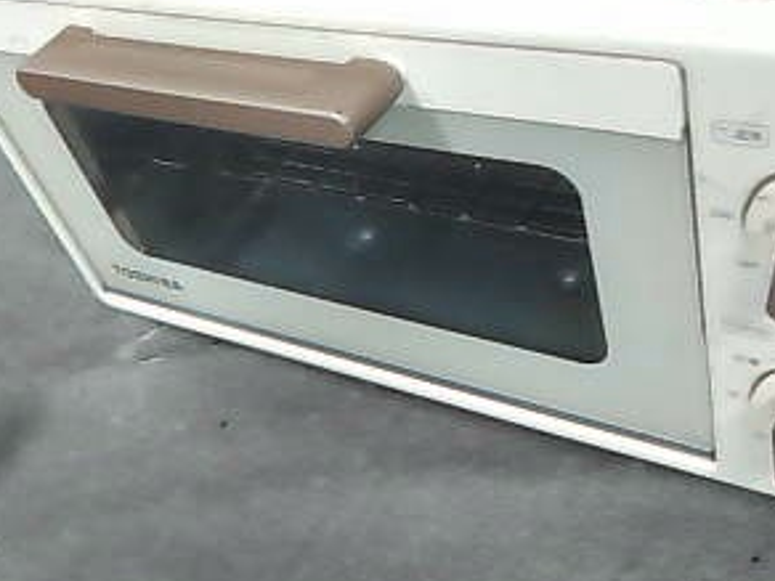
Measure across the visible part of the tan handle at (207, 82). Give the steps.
True span ≈ 2.4 cm
Edges: (203, 125), (211, 51)
Span in pixels = √((211 - 203)² + (125 - 51)²) = 74 px
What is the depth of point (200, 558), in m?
0.497
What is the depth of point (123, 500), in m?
0.530
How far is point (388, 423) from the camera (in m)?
0.506
